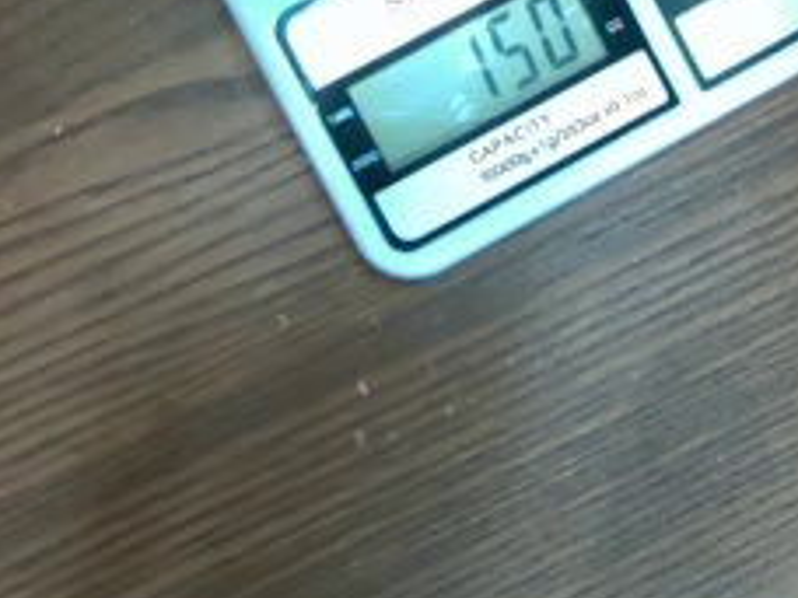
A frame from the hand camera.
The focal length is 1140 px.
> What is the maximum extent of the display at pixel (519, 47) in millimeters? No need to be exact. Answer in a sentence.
Tip to tip, the display at pixel (519, 47) measures about 51 millimetres.
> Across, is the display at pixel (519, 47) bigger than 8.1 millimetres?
yep
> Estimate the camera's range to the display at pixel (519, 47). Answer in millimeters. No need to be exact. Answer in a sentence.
The distance from the camera to the display at pixel (519, 47) is 237 millimetres.
